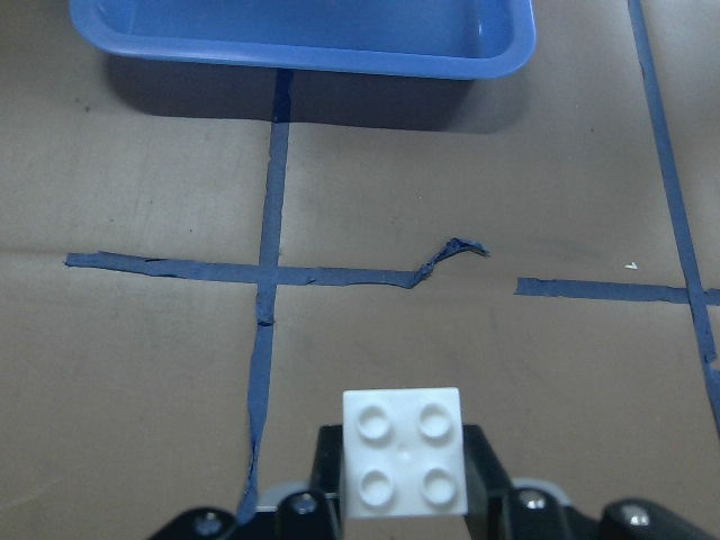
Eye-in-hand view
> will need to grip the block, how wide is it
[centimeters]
~3cm
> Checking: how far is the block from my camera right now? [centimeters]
~14cm
